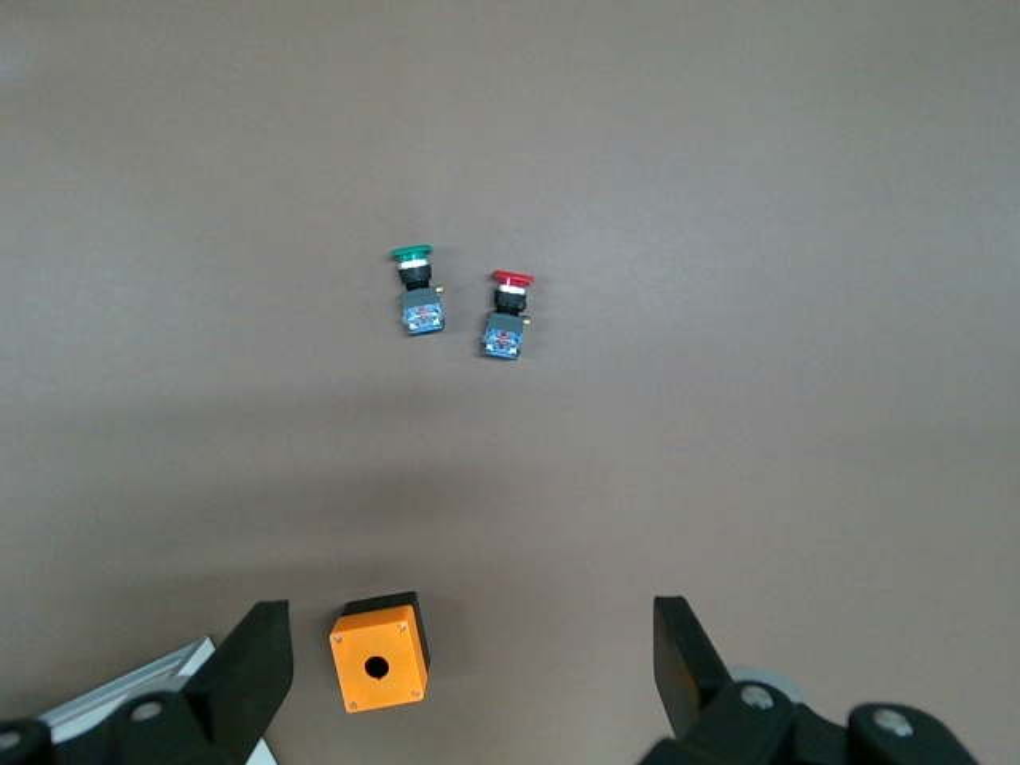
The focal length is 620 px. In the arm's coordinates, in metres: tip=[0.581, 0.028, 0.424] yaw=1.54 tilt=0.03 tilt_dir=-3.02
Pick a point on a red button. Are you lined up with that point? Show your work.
Red button: at (507, 311)
Spot straight below the gripper: (500, 407)
Error right in the image ≈ 0.008 m
Error up in the image ≈ 0.091 m
Image right, in the arm's axes = (cos(yaw), sin(yaw)) = (cos(1.54), sin(1.54)) = (0.031, 1.000)
Image up, in the arm's axes = (-sin(yaw), cos(yaw)) = (-1.000, 0.031)
Move = error right * image right + error up * image up = 0.008 * (0.031, 1.000) + 0.091 * (-1.000, 0.031) = (-0.091, 0.011) m
Target = tip + move = (0.581, 0.028) + (-0.091, 0.011) = (0.490, 0.039) m
Length of the move = sqrt((-0.091)^2 + 0.011^2) = 0.092 m
Lined up (within 0.02 m)? 0.092 >= 0.02, so no
